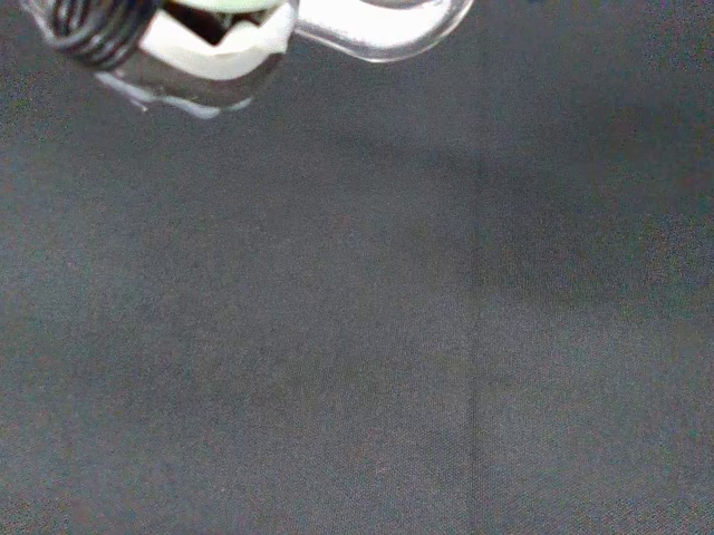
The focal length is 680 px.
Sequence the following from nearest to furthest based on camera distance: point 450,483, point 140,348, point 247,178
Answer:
point 450,483, point 140,348, point 247,178

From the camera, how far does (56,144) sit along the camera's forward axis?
28.2 cm

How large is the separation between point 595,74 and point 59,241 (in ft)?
0.85

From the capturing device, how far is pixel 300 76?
1.059 ft

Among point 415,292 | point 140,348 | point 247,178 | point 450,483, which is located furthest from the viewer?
point 247,178

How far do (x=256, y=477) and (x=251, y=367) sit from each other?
0.04 metres

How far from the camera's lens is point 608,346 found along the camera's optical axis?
0.787 feet

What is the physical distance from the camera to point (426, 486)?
0.668 ft

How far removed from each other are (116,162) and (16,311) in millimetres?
76

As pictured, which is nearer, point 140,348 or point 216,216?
point 140,348

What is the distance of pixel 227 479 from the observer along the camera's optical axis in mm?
201

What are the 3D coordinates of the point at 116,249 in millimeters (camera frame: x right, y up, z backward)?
(-89, 7, -251)

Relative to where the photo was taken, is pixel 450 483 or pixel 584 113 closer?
pixel 450 483

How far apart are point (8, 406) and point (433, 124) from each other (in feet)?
0.66

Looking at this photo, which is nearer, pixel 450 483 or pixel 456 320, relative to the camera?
pixel 450 483

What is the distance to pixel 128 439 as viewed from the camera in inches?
8.11

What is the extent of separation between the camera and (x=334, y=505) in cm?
19.8

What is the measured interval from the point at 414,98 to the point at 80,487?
215mm

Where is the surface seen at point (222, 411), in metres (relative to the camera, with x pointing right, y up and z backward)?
(-0.043, -0.045, -0.214)

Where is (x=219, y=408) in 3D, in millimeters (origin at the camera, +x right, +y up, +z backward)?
(-44, -44, -214)

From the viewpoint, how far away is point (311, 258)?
0.26 m

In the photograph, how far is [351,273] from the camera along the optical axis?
0.25m

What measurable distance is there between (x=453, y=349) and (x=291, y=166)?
0.347 feet
